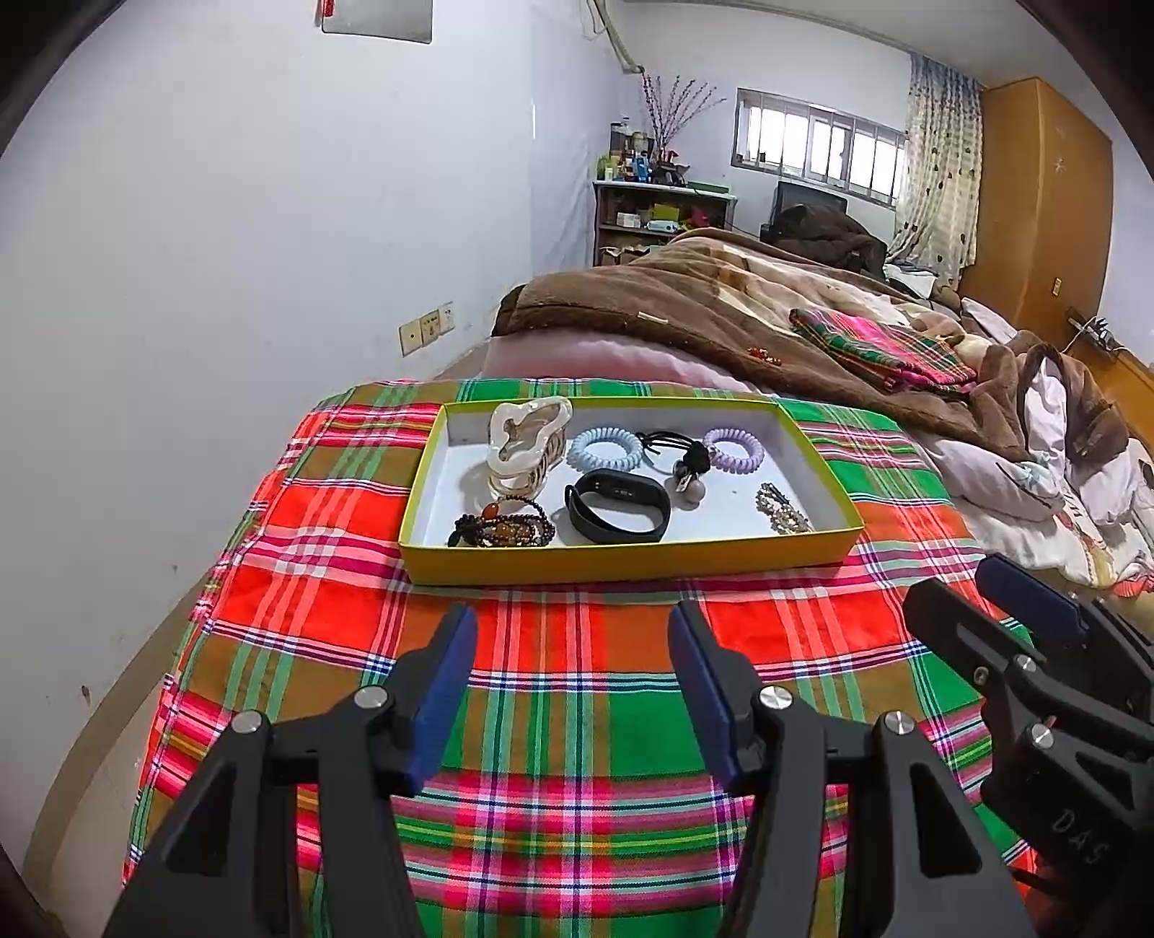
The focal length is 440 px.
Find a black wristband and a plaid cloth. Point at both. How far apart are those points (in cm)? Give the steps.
Black wristband: at (622, 486), depth ~ 28.4 cm
Plaid cloth: at (570, 812), depth ~ 15.1 cm
Gap in the image plane ~ 14.2 cm
Depth gap = 28.4 - 15.1 = 13.3 cm
Straight-line distance = sqrt(gap in the image plane**2 + depth gap**2) = sqrt(14.2**2 + 13.3**2) = 19.5 cm
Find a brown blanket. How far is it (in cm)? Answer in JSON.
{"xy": [715, 294], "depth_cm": 69.6}
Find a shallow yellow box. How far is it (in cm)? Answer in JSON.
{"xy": [727, 548], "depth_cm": 23.1}
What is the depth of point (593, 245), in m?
2.144
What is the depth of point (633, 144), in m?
1.934
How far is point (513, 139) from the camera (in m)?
1.220
